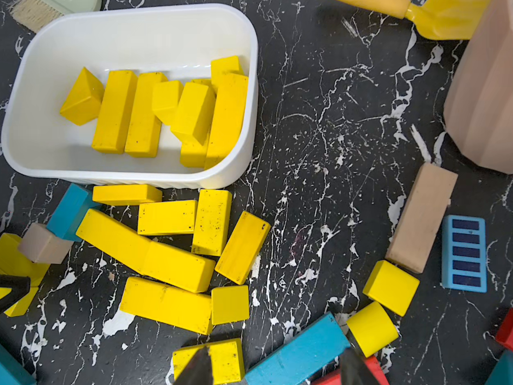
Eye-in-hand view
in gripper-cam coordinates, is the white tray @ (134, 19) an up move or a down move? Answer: up
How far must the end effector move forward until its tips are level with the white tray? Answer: approximately 262 millimeters
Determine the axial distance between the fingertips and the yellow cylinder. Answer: approximately 92 millimeters
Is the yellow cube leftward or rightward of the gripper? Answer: right
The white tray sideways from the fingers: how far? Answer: left 146 millimeters
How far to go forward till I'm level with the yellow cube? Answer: approximately 107 millimeters
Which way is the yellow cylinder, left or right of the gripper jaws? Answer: right
